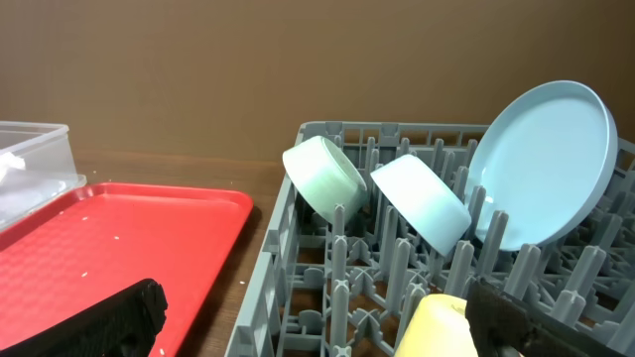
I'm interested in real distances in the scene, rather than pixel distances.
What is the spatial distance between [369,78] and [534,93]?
0.251 meters

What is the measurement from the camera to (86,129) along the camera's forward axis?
67.4 cm

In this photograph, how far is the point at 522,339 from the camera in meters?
0.071

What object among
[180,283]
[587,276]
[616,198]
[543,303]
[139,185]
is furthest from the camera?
[139,185]

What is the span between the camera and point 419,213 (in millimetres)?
300

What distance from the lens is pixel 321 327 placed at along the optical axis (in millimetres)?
284

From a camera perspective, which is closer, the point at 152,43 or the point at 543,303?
the point at 543,303

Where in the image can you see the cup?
(436, 327)

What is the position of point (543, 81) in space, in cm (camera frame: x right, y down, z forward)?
(36.8, -15.4, 51.2)

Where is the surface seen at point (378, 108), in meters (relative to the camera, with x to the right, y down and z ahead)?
(0.113, -0.122, 0.567)

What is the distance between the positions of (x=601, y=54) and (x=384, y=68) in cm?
32.4

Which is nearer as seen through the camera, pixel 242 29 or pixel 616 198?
pixel 616 198

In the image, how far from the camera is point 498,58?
50.7cm

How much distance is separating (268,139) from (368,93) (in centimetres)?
20.6

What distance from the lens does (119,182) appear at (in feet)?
1.835

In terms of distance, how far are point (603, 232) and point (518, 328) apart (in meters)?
0.392

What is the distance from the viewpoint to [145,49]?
579 millimetres

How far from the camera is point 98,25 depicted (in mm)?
573
